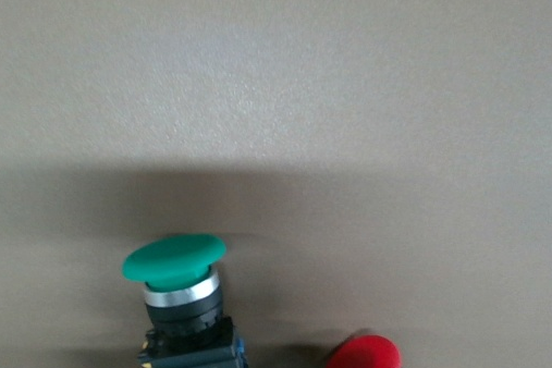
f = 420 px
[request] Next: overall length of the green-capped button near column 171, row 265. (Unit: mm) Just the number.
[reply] 39
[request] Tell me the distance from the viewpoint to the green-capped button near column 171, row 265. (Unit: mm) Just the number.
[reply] 154
